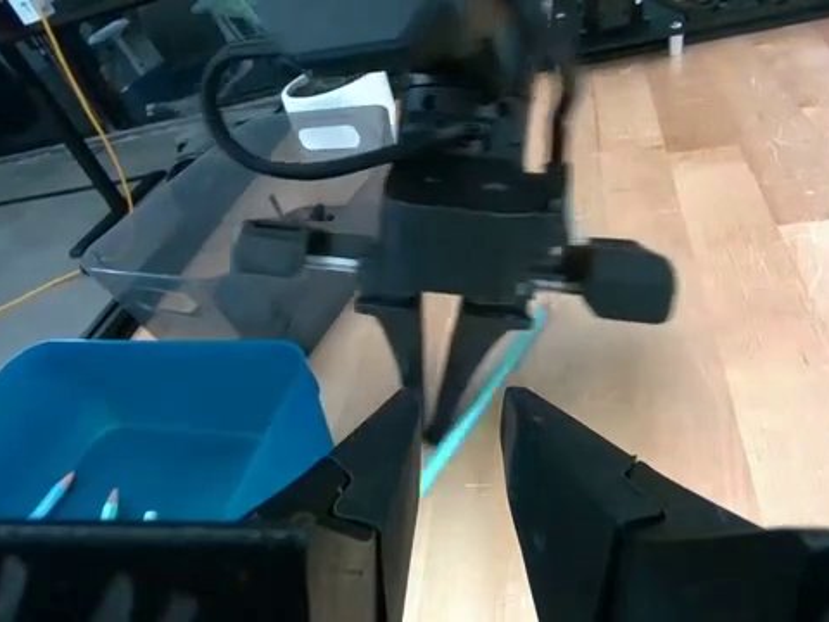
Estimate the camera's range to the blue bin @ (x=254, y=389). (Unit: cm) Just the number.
27.5
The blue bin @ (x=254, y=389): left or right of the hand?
left
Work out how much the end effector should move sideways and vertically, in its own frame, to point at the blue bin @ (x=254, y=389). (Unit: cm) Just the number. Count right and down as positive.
(-8.9, 7.2)
